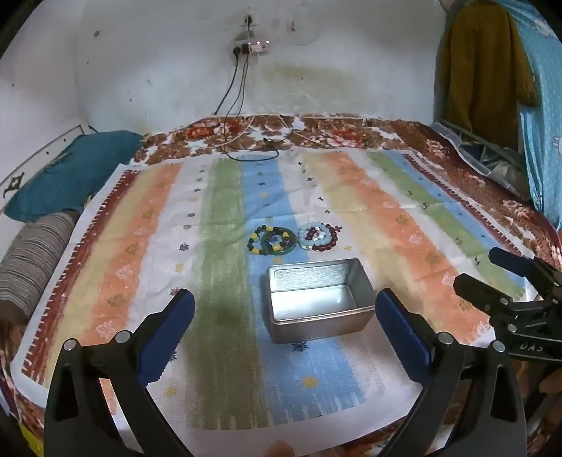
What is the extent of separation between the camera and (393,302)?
0.091 meters

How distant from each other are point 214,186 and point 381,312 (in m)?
0.591

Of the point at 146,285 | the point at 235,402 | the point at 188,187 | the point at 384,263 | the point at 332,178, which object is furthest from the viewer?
the point at 332,178

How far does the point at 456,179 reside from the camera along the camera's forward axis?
2.471 ft

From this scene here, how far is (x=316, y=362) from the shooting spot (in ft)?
0.833

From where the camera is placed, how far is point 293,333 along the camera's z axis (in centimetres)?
26.2

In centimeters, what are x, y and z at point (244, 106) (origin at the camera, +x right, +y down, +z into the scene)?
(-18.2, -59.2, 95.8)

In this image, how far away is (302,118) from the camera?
0.975 metres

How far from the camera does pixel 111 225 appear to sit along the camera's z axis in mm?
472

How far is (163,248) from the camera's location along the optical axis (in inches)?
16.34

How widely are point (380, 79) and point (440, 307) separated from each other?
116.1 centimetres

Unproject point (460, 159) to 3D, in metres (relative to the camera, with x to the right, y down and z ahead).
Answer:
(0.982, -0.382, 0.878)

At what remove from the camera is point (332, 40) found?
0.773m

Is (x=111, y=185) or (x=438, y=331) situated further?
(x=111, y=185)

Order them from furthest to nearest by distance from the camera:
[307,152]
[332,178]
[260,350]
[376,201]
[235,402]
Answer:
1. [307,152]
2. [332,178]
3. [376,201]
4. [260,350]
5. [235,402]

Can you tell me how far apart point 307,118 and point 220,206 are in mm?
706

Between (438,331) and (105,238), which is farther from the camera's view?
(105,238)

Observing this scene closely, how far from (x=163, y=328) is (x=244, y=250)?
1.141 feet

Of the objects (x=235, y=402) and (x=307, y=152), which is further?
(x=307, y=152)

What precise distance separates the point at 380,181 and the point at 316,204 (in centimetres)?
28.6

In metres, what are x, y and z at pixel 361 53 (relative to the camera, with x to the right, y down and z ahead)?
(0.408, -0.899, 0.820)

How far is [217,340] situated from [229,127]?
3.100 ft

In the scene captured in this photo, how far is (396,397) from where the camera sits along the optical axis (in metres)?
0.192
